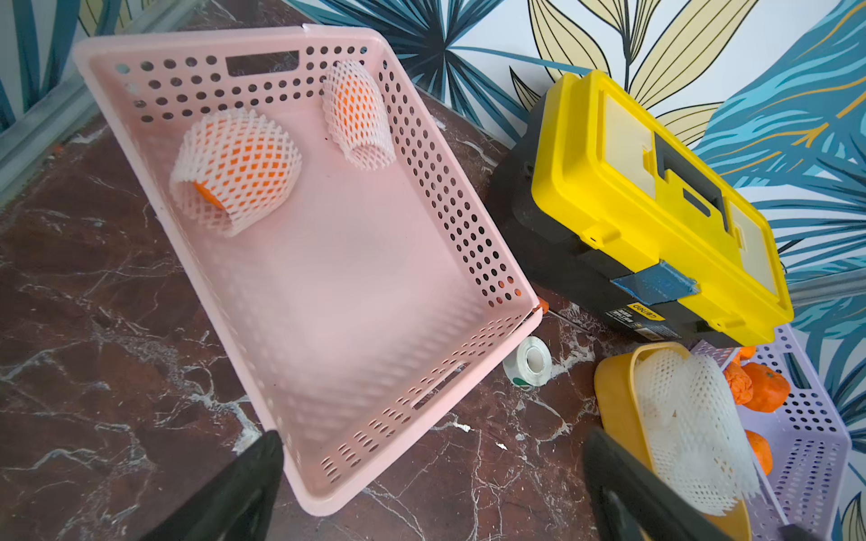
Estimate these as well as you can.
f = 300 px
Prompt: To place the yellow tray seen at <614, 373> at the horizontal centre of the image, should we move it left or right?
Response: left

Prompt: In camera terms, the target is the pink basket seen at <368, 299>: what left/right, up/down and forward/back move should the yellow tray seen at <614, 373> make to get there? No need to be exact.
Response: 304 millimetres to the left; 96 millimetres up; 72 millimetres back

